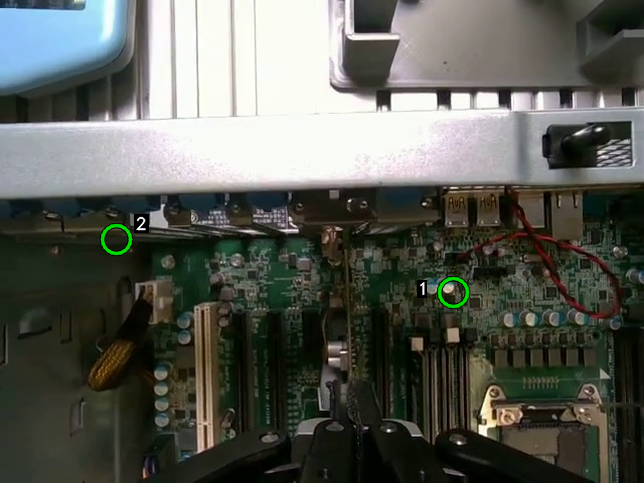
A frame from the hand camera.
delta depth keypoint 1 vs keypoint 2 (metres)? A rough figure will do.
~0.04 m
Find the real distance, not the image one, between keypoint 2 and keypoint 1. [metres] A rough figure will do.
~0.19 m
